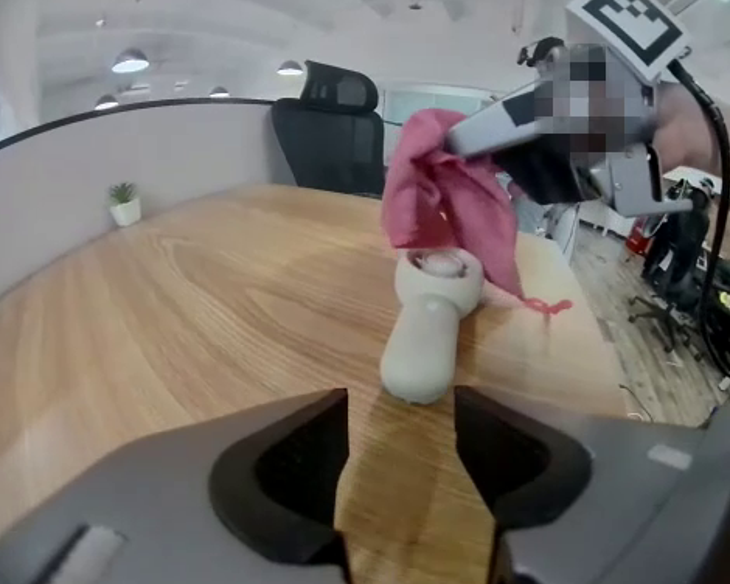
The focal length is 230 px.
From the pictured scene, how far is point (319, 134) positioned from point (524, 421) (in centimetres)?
92.7

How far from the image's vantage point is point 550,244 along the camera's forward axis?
335 millimetres

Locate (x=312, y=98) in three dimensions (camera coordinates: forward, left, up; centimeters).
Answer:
(65.7, 20.0, 64.9)

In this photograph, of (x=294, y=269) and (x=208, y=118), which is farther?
(x=208, y=118)

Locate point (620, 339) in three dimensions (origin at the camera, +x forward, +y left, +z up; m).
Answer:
(1.122, -1.874, -0.393)

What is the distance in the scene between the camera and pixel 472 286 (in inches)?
6.43

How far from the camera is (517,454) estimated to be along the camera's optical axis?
0.052 meters

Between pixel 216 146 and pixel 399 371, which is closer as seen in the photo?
pixel 399 371

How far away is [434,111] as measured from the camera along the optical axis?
5.44 inches

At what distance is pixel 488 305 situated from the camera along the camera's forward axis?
203mm

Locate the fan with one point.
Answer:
[432, 317]

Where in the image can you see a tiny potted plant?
(125,202)

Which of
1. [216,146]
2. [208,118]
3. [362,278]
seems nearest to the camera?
[362,278]

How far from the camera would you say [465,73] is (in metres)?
3.248

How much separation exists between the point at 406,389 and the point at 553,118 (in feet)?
0.601

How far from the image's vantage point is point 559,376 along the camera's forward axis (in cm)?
13.2

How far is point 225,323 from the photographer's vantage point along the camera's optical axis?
0.604 ft

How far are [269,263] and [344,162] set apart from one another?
74.5 cm

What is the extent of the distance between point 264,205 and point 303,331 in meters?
0.385
